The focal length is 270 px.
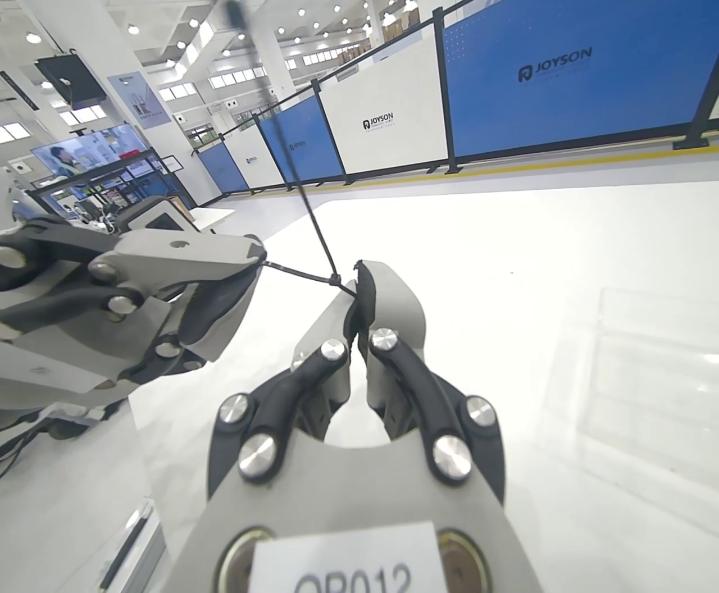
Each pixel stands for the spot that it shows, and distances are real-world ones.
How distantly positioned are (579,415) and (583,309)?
0.334 feet

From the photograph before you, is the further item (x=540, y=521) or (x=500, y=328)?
(x=500, y=328)

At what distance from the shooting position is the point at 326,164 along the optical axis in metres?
3.172

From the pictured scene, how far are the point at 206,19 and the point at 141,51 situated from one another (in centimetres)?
137.5

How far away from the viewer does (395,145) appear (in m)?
2.520

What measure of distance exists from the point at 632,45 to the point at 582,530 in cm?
229.2

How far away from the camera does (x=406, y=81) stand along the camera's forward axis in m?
2.099

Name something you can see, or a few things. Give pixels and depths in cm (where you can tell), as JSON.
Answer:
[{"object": "counter", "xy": [505, 253], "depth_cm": 31.3}, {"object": "zip tie", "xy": [315, 224]}]

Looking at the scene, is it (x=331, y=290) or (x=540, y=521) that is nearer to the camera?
(x=540, y=521)

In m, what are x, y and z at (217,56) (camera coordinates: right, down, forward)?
(-2.709, -4.172, 4.569)

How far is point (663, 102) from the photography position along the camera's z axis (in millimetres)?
1406

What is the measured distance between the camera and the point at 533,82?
65.95 inches

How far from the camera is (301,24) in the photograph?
4.289 metres

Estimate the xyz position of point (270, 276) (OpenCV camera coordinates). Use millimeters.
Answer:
(-171, -15, 461)

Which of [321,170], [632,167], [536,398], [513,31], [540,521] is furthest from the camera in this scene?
[321,170]

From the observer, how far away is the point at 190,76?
472.1 centimetres

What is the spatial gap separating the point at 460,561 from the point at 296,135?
3.734 m

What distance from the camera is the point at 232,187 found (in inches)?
184.74
